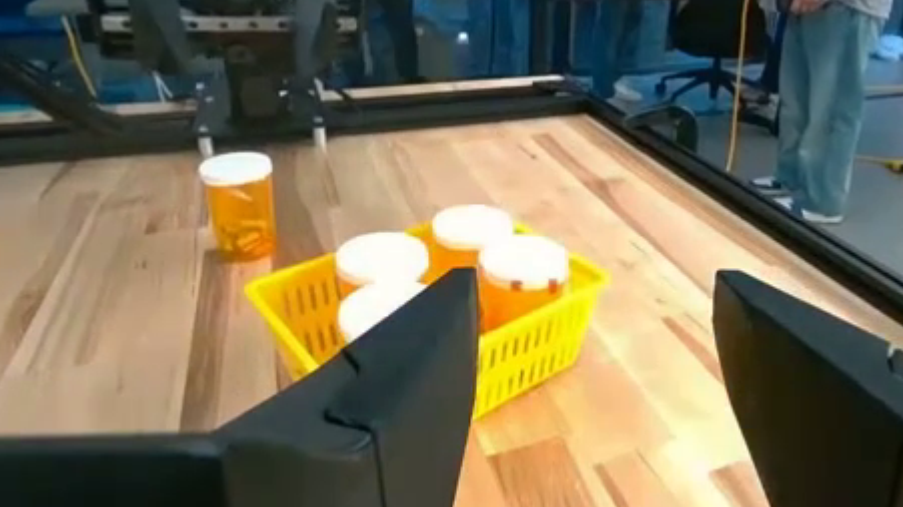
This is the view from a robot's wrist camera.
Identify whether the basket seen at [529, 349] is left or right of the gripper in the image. left
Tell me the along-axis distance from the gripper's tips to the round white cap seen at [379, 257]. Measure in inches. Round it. approx. 8 inches
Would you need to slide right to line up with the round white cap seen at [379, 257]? no
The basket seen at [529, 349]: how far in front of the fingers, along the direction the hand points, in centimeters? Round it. approx. 17 centimeters
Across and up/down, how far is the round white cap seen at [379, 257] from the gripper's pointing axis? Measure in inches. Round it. left 4 inches, down 4 inches
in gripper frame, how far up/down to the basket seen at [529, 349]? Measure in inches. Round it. down 5 inches
